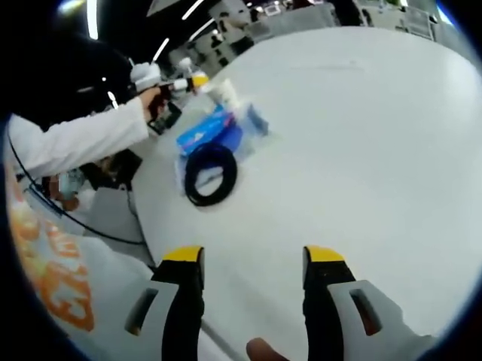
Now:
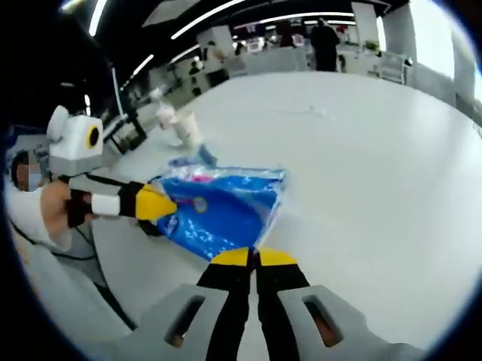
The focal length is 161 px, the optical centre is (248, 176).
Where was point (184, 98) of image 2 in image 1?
[212, 70]
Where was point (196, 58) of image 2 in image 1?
[215, 31]
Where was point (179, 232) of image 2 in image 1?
moved
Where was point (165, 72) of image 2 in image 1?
[186, 51]
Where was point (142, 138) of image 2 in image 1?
[177, 114]
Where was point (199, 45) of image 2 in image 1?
[213, 19]
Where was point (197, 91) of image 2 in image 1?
[224, 61]
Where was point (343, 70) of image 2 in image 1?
[370, 24]
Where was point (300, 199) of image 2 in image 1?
[358, 155]
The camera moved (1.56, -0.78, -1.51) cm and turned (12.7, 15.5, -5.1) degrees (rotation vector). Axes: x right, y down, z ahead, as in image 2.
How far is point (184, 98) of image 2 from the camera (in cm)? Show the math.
In image 1: (212, 70)
Lens distortion: too large to triangulate
Estimated depth ~ 390.3 cm
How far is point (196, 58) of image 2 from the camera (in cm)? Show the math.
In image 1: (215, 31)
Lens distortion: too large to triangulate
Estimated depth ~ 309.6 cm
